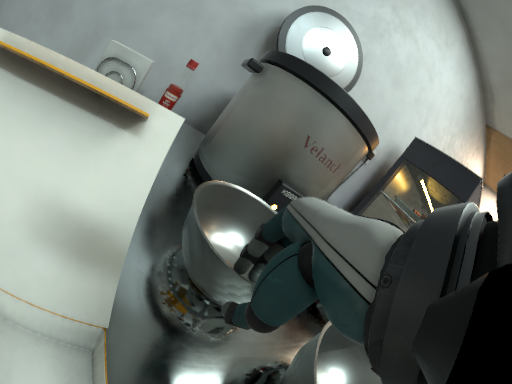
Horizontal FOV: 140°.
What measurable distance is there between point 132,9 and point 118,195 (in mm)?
764

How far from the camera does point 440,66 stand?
71.0 centimetres

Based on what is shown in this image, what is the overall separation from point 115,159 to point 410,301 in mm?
100

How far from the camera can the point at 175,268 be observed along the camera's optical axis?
21.0 cm

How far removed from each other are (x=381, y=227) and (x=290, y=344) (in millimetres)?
235

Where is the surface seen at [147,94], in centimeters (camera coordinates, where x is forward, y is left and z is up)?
(59.2, 36.6, 32.9)

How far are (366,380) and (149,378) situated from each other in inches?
10.55

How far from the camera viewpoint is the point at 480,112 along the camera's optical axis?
96.3cm

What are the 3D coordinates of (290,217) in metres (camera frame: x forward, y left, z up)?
(0.121, -0.020, -0.015)

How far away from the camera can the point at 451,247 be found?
0.099 ft

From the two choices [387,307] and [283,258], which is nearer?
[387,307]

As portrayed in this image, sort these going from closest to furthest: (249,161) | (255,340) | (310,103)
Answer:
(255,340)
(310,103)
(249,161)

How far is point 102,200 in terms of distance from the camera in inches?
2.69

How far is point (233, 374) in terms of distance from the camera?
14.4 centimetres

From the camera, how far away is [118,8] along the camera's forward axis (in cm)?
39.1

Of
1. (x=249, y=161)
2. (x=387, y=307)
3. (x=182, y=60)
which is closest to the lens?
(x=387, y=307)

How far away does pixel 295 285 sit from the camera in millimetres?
82

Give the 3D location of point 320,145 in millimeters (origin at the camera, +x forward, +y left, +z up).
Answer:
(341, -110, 79)

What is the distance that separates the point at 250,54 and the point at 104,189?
2.302 ft

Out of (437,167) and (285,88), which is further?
(437,167)

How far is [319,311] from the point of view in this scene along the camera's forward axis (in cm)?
31.2

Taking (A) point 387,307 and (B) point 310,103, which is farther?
(B) point 310,103

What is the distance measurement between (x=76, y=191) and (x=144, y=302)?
0.139 metres
